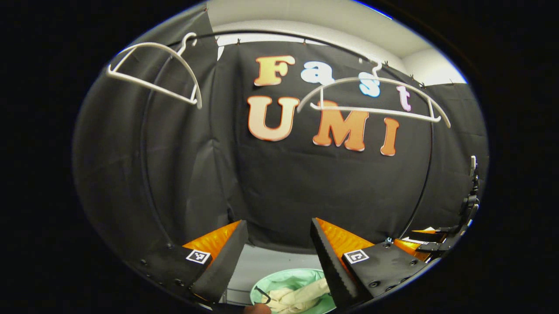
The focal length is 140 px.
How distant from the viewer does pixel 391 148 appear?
717 mm

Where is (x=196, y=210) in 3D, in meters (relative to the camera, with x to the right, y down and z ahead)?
(-0.492, 0.343, 0.669)

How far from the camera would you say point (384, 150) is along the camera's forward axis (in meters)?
0.733

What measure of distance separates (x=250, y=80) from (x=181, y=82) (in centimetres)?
45.8

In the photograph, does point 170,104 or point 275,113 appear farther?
point 275,113

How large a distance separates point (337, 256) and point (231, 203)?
101.0 cm

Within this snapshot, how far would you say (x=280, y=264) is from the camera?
0.821 m

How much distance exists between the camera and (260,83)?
0.767 metres

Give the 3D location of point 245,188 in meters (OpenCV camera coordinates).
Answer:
(-0.239, 0.228, 0.932)

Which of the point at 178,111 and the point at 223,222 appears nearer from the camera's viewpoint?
the point at 178,111

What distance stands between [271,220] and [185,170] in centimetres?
72.1

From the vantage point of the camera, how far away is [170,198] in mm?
509

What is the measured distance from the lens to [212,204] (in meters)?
0.800

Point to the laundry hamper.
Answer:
[286,279]

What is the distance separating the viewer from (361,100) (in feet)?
2.321

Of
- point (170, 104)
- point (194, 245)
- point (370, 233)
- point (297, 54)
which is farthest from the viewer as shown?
point (370, 233)

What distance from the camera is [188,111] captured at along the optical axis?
1.921 ft

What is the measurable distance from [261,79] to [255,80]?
0.041 meters
